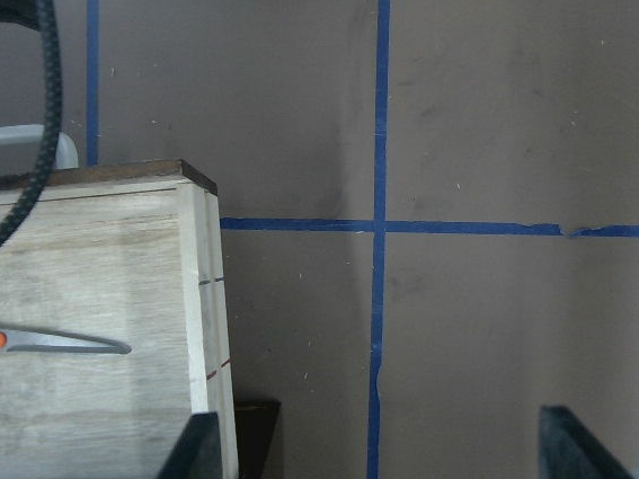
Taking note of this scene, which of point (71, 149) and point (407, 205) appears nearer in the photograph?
point (71, 149)

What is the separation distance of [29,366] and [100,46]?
0.26 m

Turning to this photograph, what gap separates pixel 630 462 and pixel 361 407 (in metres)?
0.24

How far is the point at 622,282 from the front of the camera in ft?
1.44

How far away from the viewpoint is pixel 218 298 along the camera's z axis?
12.89 inches

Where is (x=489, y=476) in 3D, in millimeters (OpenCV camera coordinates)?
(149, 207, 456)

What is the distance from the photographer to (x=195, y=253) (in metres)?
0.29

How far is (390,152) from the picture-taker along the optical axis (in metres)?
0.44

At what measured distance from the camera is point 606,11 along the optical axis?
423 millimetres

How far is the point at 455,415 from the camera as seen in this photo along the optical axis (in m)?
0.45

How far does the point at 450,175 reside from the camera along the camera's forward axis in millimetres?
438

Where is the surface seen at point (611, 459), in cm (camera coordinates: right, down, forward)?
(6.5, 4.9, 11.5)

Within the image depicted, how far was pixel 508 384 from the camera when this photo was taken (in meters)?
0.45

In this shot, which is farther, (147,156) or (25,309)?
(147,156)

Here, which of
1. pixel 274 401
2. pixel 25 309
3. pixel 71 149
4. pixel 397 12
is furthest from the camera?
pixel 274 401

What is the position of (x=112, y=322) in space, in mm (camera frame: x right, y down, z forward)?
(-132, 53, 338)

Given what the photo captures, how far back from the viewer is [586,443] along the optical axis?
0.12 metres

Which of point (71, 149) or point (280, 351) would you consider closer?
point (71, 149)

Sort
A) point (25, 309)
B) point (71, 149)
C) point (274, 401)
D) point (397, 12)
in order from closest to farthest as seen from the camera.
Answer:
1. point (71, 149)
2. point (25, 309)
3. point (397, 12)
4. point (274, 401)

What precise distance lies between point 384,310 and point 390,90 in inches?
7.33

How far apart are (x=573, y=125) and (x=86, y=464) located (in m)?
0.44

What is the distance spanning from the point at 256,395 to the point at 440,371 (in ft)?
0.53

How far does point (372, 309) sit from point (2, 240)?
0.910 feet
